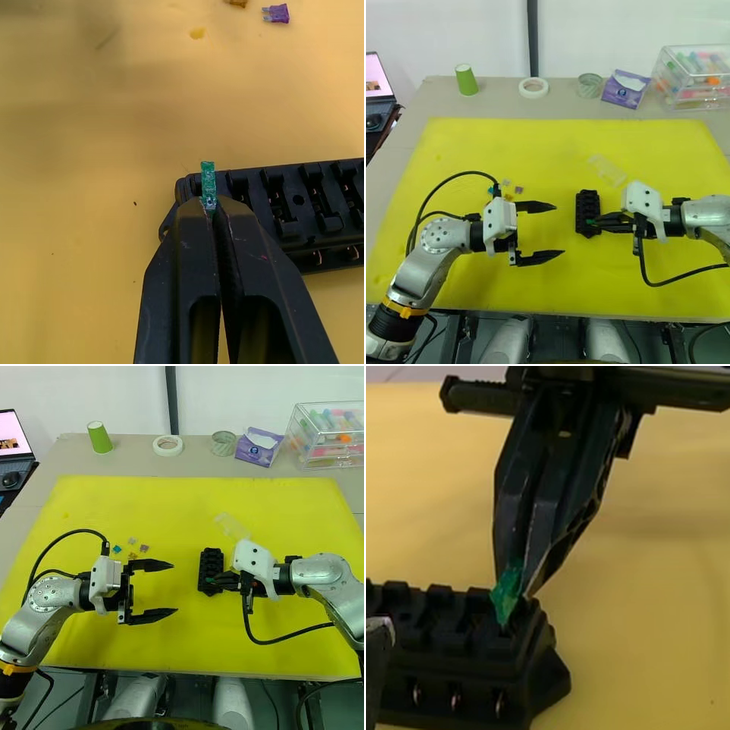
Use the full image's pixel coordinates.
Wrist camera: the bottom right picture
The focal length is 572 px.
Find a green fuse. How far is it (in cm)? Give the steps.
Pixel: (506, 596)
Edge pixels: (495, 616), (520, 564)
Apparent size = √((520 − 495)² + (616 − 564)²) = 58 px
Actual size ≈ 1.9 cm
Depth = focal length × actual size / apparent size = 572 × 1.9 / 58 = 18.7 cm
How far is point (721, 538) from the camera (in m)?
0.261
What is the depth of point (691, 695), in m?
0.184
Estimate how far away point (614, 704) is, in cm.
18.4
